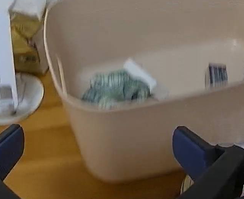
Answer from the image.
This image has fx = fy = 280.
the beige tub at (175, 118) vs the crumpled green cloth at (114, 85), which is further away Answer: the crumpled green cloth
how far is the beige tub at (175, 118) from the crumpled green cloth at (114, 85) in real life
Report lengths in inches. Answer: 5.8 inches
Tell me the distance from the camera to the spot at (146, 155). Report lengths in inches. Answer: 9.0 inches
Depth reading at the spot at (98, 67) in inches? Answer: 15.0 inches
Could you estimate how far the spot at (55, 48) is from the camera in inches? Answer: 11.4 inches
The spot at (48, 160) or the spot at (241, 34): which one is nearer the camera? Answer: the spot at (48, 160)
